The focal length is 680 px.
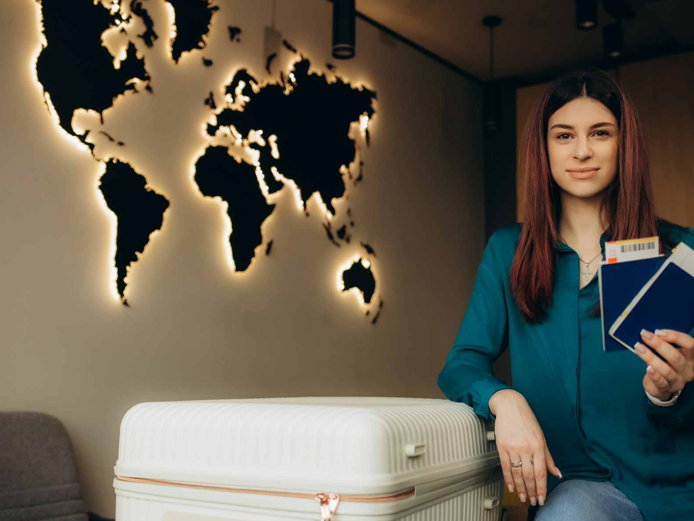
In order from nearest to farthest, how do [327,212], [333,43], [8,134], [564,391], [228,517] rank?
[228,517]
[564,391]
[8,134]
[333,43]
[327,212]

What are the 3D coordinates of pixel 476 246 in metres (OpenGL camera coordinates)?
(0.91, 0.10, -4.81)

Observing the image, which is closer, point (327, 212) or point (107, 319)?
point (107, 319)

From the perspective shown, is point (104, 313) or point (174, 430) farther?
point (104, 313)

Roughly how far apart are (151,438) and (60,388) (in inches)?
67.6

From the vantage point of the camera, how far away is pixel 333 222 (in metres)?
3.57

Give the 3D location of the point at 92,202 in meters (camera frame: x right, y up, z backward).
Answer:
(-0.94, 0.21, -2.52)

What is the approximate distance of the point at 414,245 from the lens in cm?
415

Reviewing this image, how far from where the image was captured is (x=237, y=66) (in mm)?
3139

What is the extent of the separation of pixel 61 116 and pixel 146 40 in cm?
52

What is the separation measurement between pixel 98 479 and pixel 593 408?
205cm

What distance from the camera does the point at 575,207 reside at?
116 cm

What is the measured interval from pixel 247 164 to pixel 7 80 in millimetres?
1050

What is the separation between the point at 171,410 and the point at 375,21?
3.52 meters

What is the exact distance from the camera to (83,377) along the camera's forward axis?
246 cm

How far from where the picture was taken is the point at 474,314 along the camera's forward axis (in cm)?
118

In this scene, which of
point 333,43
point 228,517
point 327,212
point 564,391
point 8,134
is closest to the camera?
point 228,517

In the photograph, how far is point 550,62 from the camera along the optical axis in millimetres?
4557

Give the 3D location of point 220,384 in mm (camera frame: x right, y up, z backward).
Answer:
(-542, -530, -2917)

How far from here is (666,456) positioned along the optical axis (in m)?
0.97

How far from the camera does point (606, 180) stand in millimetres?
1105

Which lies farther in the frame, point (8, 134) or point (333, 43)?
point (333, 43)

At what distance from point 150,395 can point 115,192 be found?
79cm
